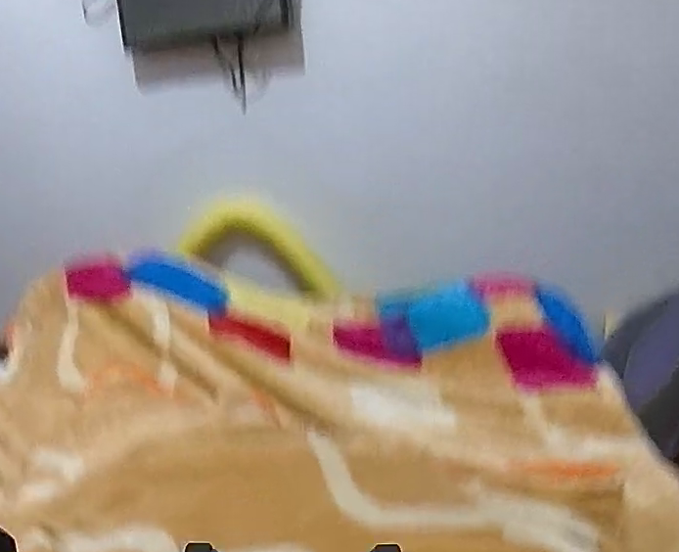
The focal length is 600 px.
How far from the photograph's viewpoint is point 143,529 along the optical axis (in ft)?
1.225

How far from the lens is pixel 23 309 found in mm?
770

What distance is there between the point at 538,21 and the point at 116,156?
1065mm

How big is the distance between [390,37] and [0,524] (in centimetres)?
123.7

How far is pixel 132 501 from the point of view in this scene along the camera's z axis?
0.396 meters

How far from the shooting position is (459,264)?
4.861ft

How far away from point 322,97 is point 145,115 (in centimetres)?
43.5

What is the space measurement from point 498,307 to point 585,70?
2.744ft

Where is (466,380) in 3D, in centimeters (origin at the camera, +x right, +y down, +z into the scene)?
(15.0, 11.9, 69.6)

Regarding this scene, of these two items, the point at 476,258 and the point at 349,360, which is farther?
the point at 476,258

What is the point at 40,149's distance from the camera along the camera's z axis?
57.71 inches

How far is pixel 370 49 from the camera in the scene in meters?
1.323

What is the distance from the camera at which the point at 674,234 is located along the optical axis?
1385 millimetres

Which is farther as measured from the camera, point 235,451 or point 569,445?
point 569,445

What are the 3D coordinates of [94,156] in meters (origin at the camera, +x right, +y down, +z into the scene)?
(-0.618, -0.334, 1.463)

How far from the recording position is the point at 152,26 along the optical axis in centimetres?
126.9

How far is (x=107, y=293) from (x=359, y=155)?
0.827 m

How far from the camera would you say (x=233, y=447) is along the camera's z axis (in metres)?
0.437

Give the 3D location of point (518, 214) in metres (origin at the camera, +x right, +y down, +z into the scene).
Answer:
(0.429, -0.160, 1.421)

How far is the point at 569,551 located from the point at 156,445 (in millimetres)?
325

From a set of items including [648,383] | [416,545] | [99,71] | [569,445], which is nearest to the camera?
[416,545]

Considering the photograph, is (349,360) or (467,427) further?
(349,360)

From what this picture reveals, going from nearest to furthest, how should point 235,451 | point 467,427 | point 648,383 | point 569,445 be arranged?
point 235,451
point 569,445
point 467,427
point 648,383
